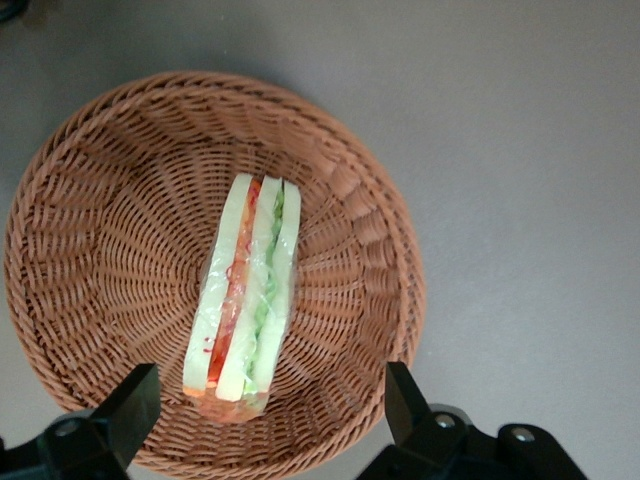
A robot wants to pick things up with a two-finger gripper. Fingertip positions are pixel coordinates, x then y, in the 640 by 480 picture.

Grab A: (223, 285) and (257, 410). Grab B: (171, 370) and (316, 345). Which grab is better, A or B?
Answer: B

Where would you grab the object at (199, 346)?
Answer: [[179, 344], [303, 351]]

